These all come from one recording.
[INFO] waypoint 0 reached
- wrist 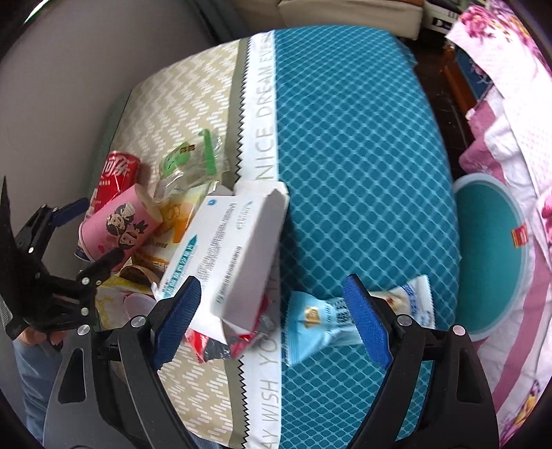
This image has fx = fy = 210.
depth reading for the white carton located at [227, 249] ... 15 centimetres
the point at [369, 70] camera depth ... 19 centimetres
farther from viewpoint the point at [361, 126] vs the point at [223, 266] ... The point at [361, 126]
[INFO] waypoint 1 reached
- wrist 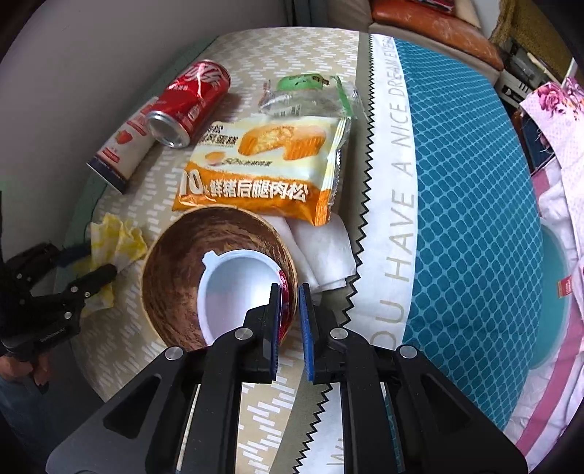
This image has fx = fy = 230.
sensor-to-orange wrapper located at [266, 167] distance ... 15 centimetres
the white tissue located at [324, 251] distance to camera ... 14 centimetres
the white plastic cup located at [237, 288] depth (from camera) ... 12 centimetres
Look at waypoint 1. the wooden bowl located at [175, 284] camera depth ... 13 centimetres
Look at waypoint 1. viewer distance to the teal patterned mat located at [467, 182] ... 15 centimetres
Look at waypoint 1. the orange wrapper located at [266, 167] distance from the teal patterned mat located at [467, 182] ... 18 centimetres
